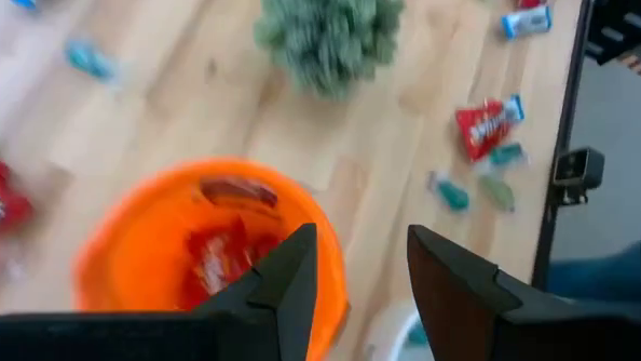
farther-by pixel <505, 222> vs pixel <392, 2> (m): 0.106
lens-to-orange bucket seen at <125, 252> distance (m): 0.246
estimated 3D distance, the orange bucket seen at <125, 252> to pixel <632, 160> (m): 2.034
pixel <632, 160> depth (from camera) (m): 1.536
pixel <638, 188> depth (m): 1.506
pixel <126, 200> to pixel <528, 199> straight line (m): 0.442
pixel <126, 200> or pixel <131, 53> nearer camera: pixel <126, 200>
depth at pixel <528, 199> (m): 0.436
